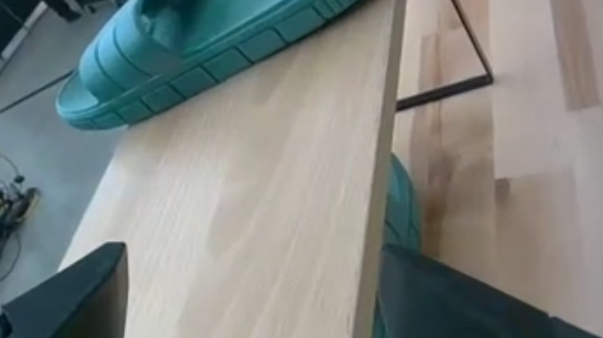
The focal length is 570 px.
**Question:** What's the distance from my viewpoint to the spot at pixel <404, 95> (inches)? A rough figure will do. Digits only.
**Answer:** 19

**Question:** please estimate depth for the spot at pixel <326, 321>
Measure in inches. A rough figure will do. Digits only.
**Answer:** 8

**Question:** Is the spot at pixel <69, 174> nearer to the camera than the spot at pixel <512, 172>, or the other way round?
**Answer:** spot at pixel <512, 172>

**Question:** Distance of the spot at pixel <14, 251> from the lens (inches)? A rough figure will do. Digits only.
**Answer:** 101

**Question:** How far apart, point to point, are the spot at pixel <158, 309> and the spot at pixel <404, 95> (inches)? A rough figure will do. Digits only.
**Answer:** 12

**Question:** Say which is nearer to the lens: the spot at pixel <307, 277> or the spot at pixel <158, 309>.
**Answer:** spot at pixel <307, 277>

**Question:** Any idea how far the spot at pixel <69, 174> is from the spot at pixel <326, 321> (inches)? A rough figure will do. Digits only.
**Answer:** 112

